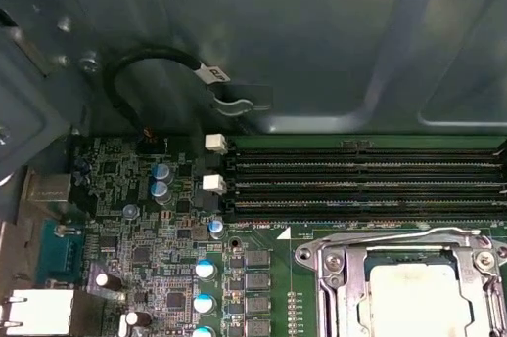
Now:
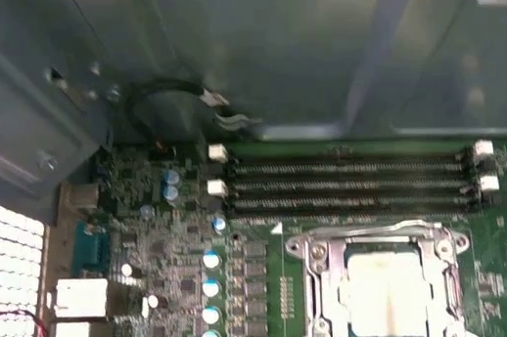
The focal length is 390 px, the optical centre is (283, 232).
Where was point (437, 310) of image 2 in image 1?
[479, 334]
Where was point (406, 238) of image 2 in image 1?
[438, 247]
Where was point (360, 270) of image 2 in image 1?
[385, 283]
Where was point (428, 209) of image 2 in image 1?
[462, 213]
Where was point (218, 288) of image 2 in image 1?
[213, 304]
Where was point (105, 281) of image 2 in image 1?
[71, 292]
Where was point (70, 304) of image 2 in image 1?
[26, 319]
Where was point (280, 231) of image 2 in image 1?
[288, 237]
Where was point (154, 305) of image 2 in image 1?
[132, 322]
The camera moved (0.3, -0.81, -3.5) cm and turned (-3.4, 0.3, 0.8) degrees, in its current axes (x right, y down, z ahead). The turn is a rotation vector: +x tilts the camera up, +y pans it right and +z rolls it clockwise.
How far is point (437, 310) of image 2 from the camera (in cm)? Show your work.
Same point in image 1: (479, 334)
Lens distortion: small
Corrected for the turn = (479, 334) rotated by (3.4, -0.3, -0.8) degrees = (475, 307)
Parallax in x = 475 - 437 = 38 px
Pixels from centre = 475 - 283 = 192 px
Depth = (focal length * move right - pixels from centre * move ahead) / parallax = (390 * 0.3 - 192 * (-3.5)) / 38 = (117 - (-672)) / 38 = 789 / 38 = 20.8 cm
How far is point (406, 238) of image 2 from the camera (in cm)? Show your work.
Same point in image 1: (438, 247)
Lens distortion: small
Corrected for the turn = (438, 247) rotated by (3.4, -0.3, -0.8) degrees = (436, 222)
Parallax in x = 436 - 406 = 30 px
Pixels from centre = 436 - 283 = 153 px
Depth = (focal length * move right - pixels from centre * move ahead) / parallax = (390 * 0.3 - 153 * (-3.5)) / 30 = (117 - (-535.5)) / 30 = 652.5 / 30 = 21.8 cm
